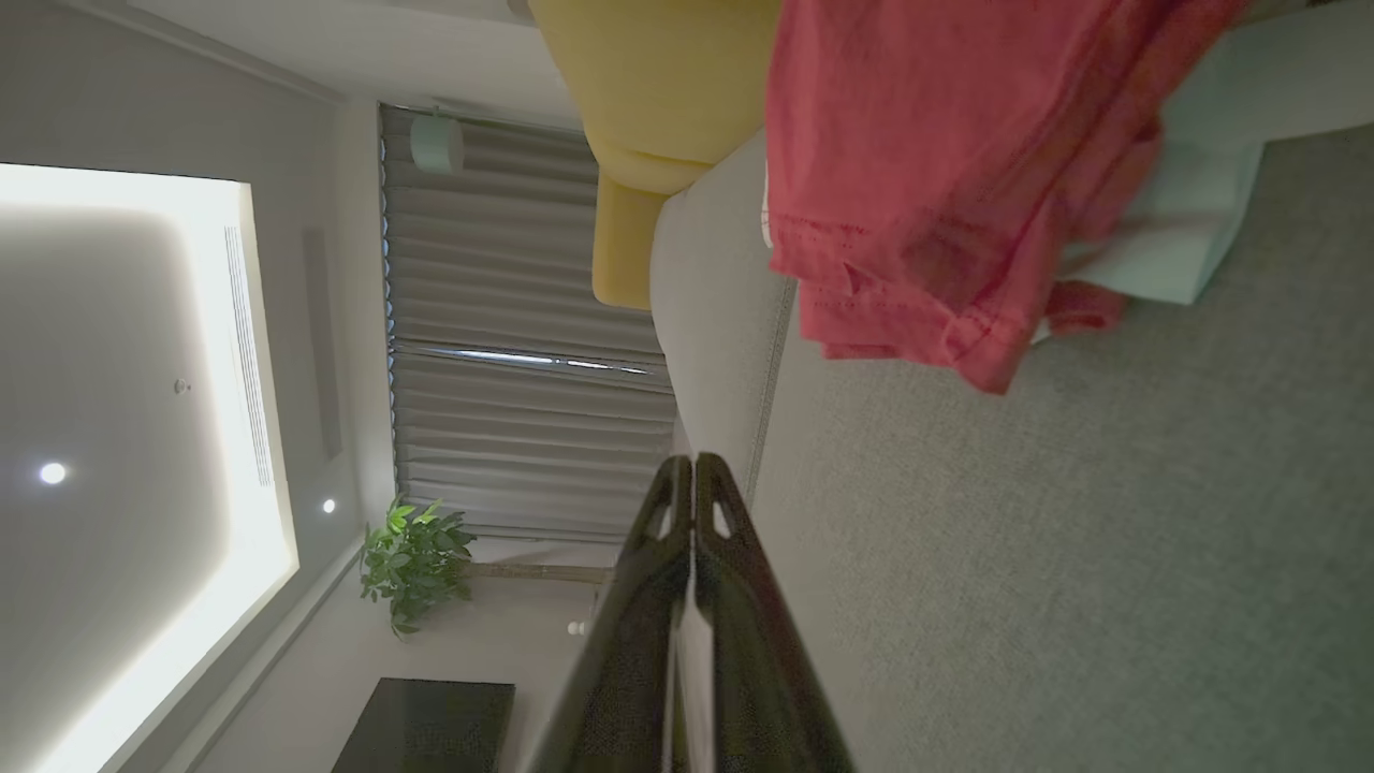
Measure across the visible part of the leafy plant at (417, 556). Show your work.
Physical size ≈ 72.2 cm
Endpoints: (412, 632), (420, 514)
Size in pixels = √((420 − 412)² + (632 − 514)²) = 118 px
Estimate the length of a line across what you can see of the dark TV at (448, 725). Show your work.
Physical size ≈ 70.1 cm
Endpoints: (355, 725), (506, 725)
Size in pixels = 506 − 355 = 151 px
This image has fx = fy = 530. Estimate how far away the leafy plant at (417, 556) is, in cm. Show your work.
Depth = focal length × physical size / size in pixels = 530 × 72.2 / 118 = 324.3 cm
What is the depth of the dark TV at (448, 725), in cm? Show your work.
Depth = focal length × physical size / size in pixels = 530 × 70.1 / 151 = 246.0 cm
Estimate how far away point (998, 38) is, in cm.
11.9
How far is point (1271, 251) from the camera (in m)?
0.101
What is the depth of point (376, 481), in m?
3.879
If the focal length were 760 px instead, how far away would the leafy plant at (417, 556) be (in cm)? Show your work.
Depth = focal length × physical size / size in pixels = 760 × 72.2 / 118 = 465.0 cm
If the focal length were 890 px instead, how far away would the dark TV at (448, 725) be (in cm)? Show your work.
Depth = focal length × physical size / size in pixels = 890 × 70.1 / 151 = 413.2 cm
